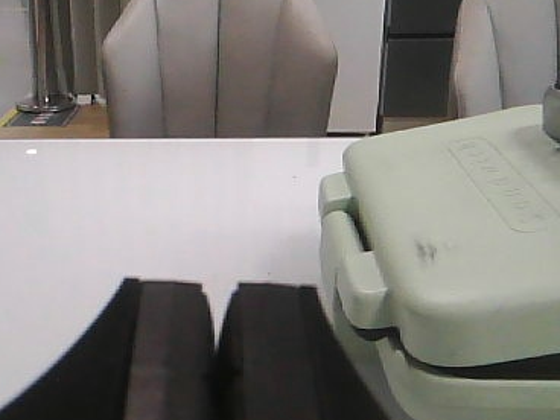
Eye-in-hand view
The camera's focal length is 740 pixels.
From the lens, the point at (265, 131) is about 65.3 in away.
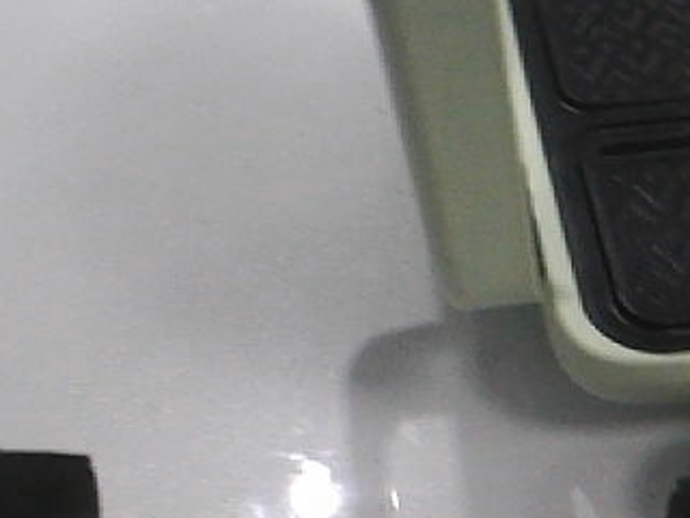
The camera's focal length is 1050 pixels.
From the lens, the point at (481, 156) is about 11.1 in away.
